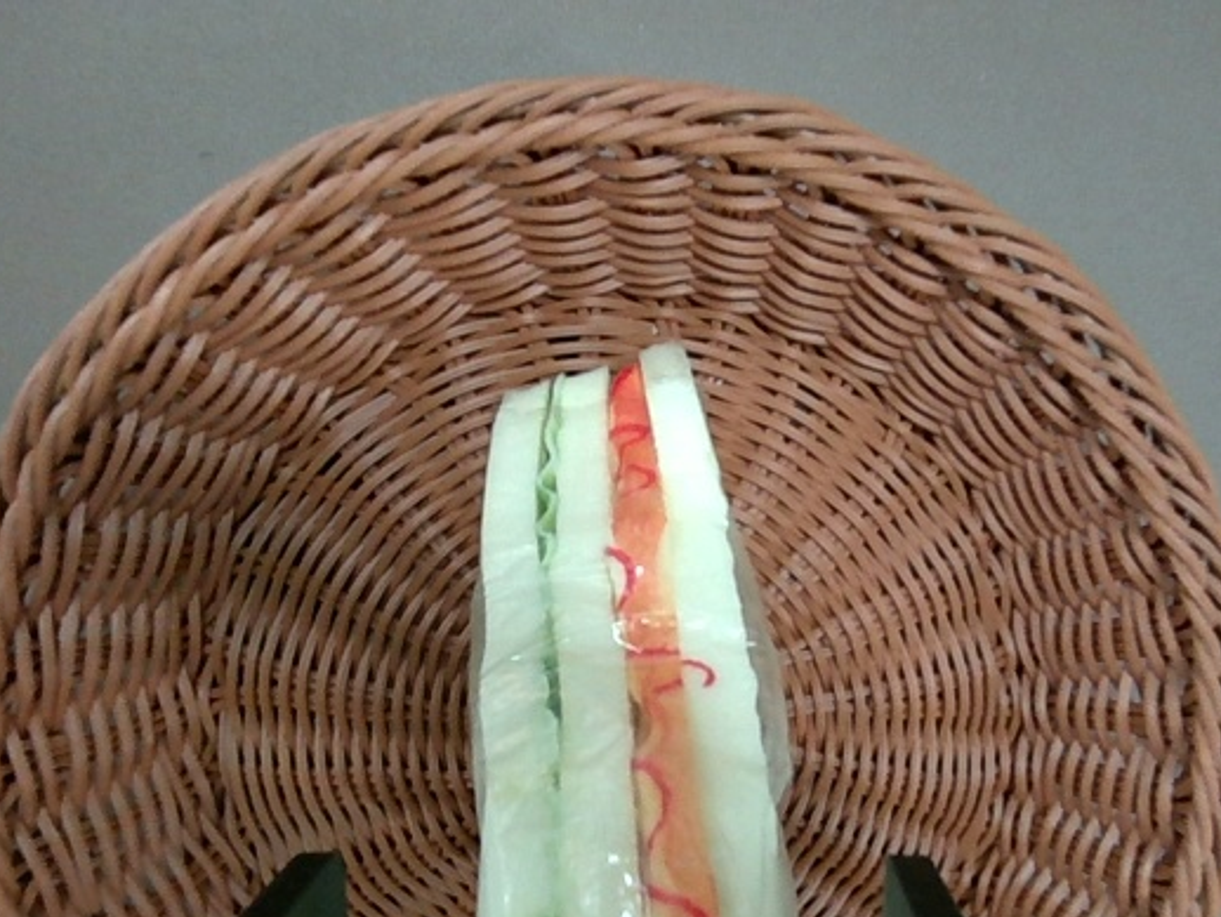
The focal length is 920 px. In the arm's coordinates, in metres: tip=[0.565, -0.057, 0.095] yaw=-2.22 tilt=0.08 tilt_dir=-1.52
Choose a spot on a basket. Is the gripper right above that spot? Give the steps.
Basket: at (203, 637)
Spot straight below the gripper: (622, 870)
Offset right in the image ~ -0.107 m
Offset up in the image ~ 0.030 m
Image right, in the arm's axes = (cos(yaw), sin(yaw)) = (cos(-2.22), sin(-2.22)) = (-0.605, -0.797)
Image up, in the arm's axes = (-sin(yaw), cos(yaw)) = (0.797, -0.605)
Move = offset right * image right + offset up * image up = -0.107 * (-0.605, -0.797) + 0.030 * (0.797, -0.605) = (0.089, 0.067) m
Target = tip + move = (0.565, -0.057) + (0.089, 0.067) = (0.654, 0.010) m
Distance to move = sqrt(0.089**2 + 0.067**2) = 0.111 m
Lined up (within 0.02 m)? 0.111 >= 0.02, so no
